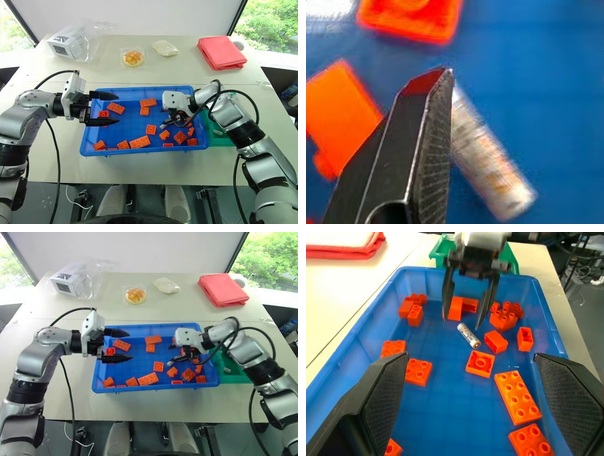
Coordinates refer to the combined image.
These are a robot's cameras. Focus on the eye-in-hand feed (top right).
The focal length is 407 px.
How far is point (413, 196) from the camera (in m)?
0.06
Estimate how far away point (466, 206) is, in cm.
13.5
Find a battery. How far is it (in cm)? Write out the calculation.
Pixel: (491, 161)
Endpoints: (459, 169), (498, 141)
Size in pixels = √((498 − 459)² + (169 − 141)²) = 48 px
True size ≈ 1.6 cm
Depth = focal length × true size / size in pixels = 407 × 1.6 / 48 = 13.6 cm
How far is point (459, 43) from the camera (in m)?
0.15
